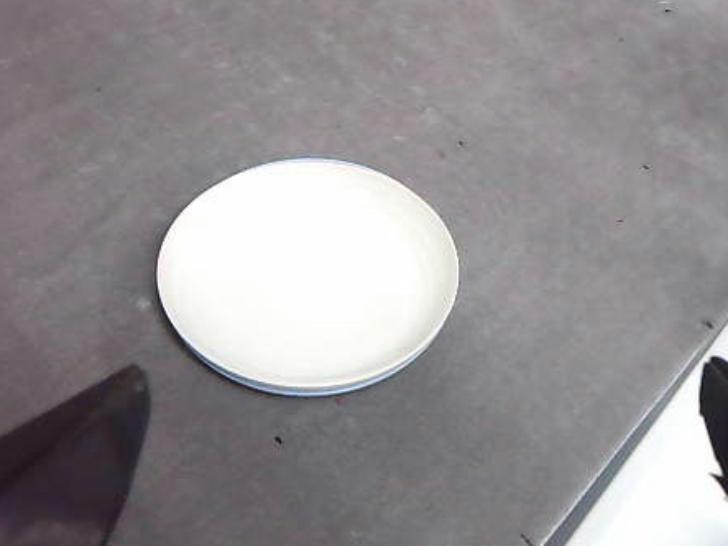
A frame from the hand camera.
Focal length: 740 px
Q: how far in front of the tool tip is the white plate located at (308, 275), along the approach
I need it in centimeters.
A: 37.7 cm
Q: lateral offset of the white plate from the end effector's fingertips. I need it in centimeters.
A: left: 8.7 cm
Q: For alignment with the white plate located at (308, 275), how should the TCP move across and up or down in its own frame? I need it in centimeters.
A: left: 8.7 cm; down: 16.4 cm
